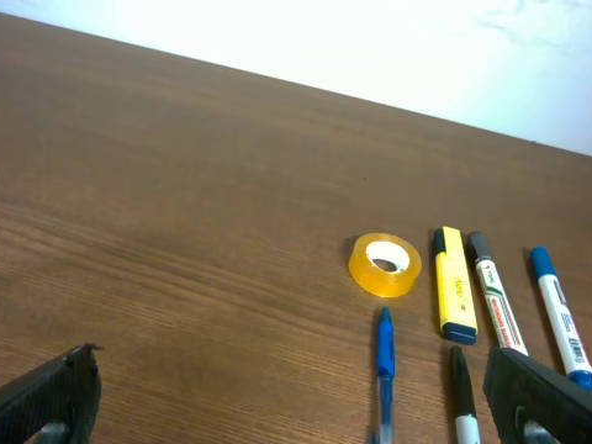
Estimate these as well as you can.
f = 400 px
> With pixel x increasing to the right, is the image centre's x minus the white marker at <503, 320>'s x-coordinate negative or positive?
Negative
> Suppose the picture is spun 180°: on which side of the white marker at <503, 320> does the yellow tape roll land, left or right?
Right
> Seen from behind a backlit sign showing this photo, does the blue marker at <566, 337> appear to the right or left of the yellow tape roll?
Left
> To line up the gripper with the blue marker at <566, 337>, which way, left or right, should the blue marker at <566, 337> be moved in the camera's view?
Left
